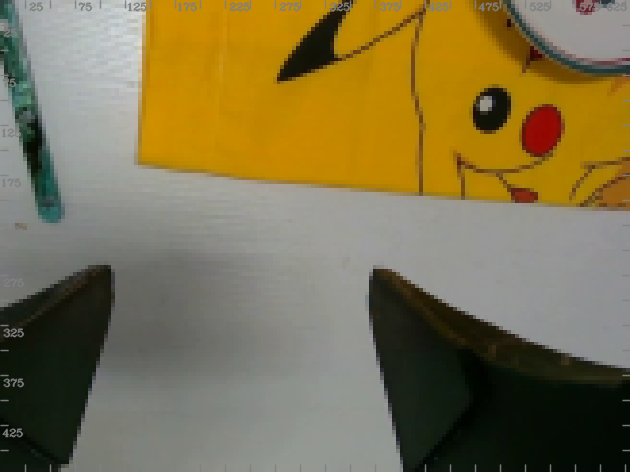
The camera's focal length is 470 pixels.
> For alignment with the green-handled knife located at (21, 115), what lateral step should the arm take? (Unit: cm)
left 12.0
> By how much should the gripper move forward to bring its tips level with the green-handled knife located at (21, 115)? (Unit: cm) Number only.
11.8
